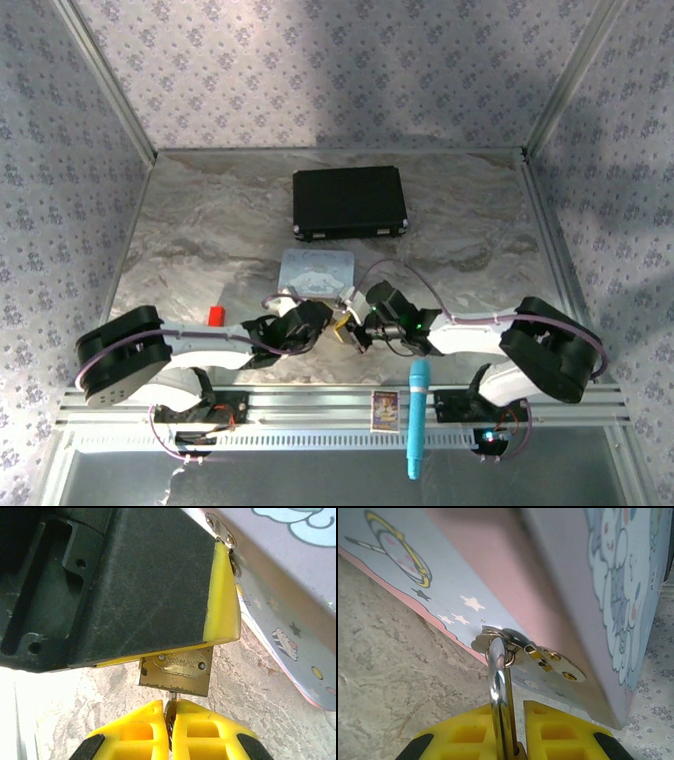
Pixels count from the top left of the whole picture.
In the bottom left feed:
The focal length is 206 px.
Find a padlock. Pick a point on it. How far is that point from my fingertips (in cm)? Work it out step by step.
Where the fingertips would meet: pixel (171, 711), depth ≈ 9.3 cm
Padlock: pixel (176, 671), depth ≈ 8.1 cm
Forward = object depth - fingertip depth = 8.1 - 9.3 = -1.2 cm
Right of the fingertips ≈ 0.2 cm
Down from the fingertips ≈ -2.1 cm
Distance = √(forward² + right² + down²) = √((-1.2)² + 0.2² + (-2.1)²) = 2.4 cm
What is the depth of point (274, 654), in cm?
11.8
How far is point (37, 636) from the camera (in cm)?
4.9
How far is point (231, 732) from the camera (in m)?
0.064
